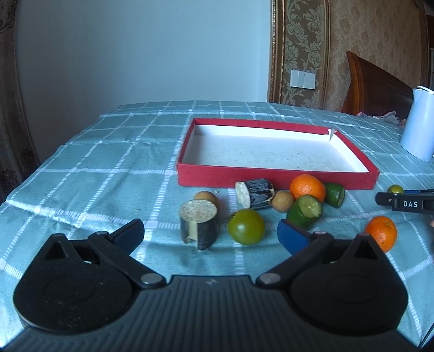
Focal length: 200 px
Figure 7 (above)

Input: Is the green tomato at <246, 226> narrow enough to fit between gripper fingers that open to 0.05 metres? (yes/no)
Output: yes
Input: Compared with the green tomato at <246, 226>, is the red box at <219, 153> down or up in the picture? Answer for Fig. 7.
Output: up
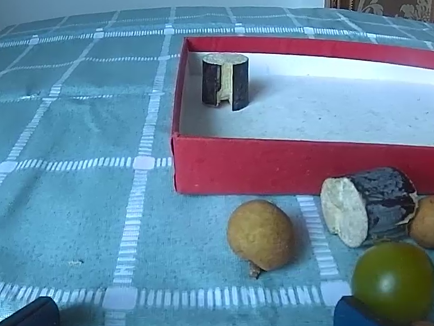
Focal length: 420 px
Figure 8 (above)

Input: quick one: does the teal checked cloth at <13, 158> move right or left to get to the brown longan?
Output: right
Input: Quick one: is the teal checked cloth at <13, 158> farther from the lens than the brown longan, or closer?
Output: farther
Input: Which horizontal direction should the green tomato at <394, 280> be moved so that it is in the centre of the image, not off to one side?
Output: left
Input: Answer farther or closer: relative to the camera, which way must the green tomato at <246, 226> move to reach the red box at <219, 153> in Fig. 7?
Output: farther
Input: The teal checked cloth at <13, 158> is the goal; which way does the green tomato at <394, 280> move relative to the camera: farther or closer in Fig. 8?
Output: farther
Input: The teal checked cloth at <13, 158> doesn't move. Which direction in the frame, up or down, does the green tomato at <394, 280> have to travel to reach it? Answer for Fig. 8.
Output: up
